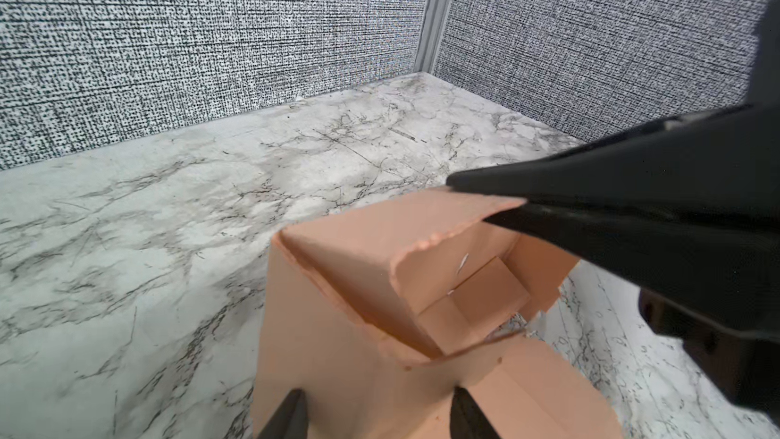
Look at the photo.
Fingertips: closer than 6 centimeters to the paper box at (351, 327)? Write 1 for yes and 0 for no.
1
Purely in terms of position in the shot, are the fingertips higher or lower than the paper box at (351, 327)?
lower
